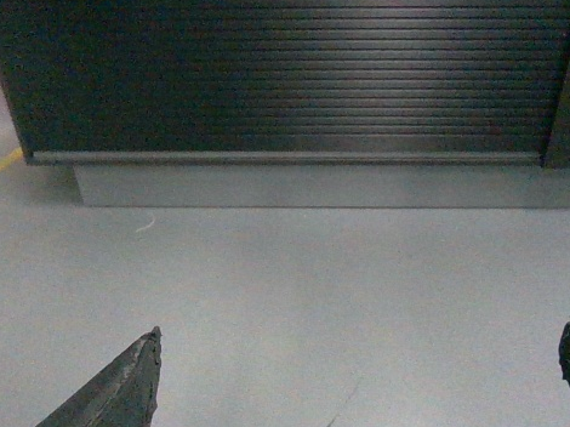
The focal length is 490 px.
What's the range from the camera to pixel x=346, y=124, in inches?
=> It's roughly 47.7 inches from the lens.
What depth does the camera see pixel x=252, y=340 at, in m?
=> 0.932 metres from the camera.
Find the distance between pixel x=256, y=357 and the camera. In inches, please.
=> Approximately 35.1 inches.
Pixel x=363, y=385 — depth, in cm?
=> It's 82.2 centimetres away.
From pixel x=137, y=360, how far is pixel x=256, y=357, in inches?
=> They're about 33.0 inches apart.
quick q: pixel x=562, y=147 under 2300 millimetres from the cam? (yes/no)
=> yes
